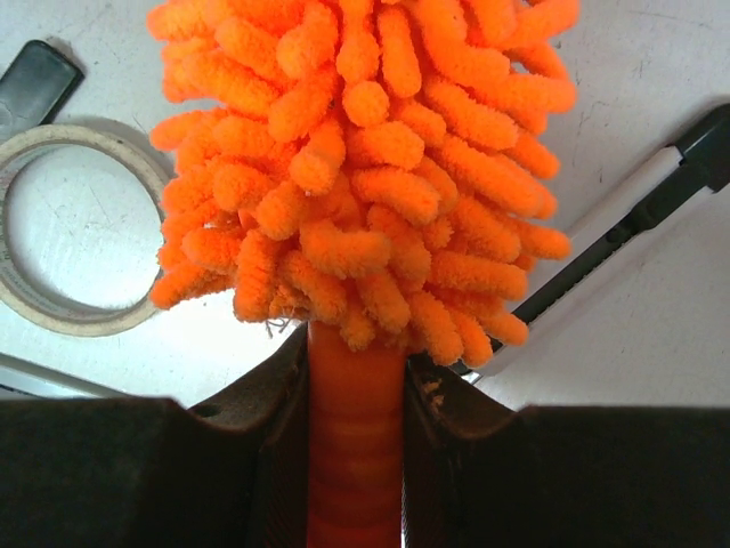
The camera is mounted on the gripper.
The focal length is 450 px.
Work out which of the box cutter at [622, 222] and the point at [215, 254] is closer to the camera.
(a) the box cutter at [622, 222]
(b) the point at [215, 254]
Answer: b
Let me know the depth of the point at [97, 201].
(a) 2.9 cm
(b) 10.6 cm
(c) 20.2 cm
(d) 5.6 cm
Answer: c
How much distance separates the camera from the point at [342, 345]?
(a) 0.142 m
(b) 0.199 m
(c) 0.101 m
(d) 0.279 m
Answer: c
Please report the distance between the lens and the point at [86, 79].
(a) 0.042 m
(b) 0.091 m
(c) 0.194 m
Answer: c
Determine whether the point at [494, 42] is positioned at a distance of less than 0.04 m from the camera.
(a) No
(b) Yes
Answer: a
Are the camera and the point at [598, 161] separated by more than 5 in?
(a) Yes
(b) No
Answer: a
